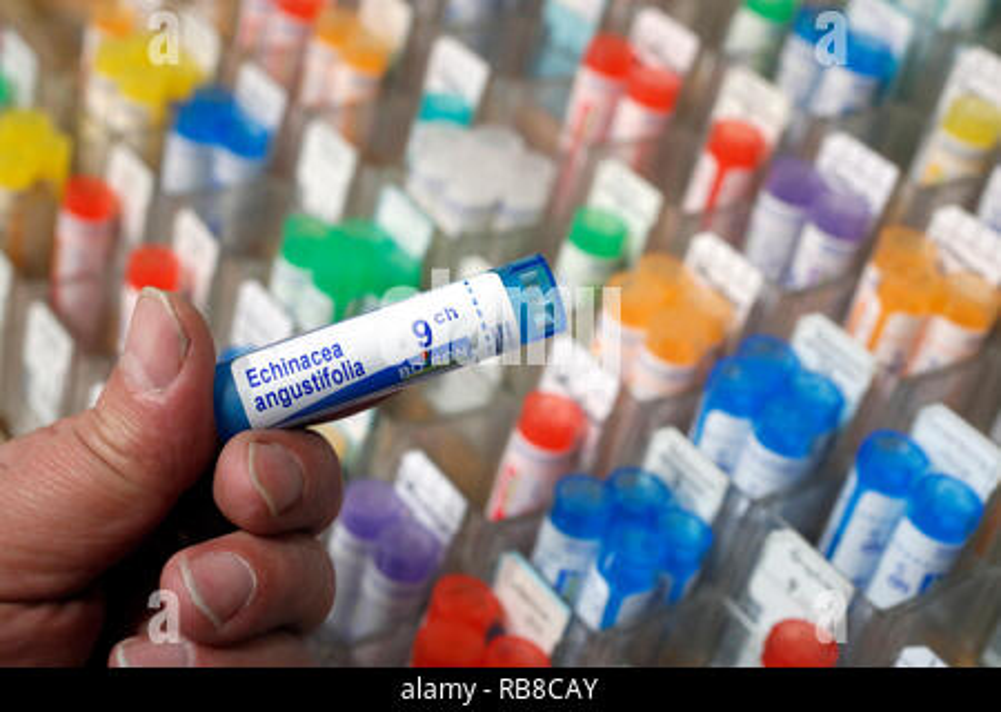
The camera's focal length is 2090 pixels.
In this image, which is closer: the plastic container at <870, 503> or the blue tube cap at <534, 299>?
Answer: blue tube cap
The purple cap at <408, 552> and the orange cap at <466, 604>: distance, in centimeters? Roughly is fine. Number only.
Answer: 2
Give me the depth of the orange cap at <466, 604>. [centimeters] Roughly is fine. Number only.
Answer: 51
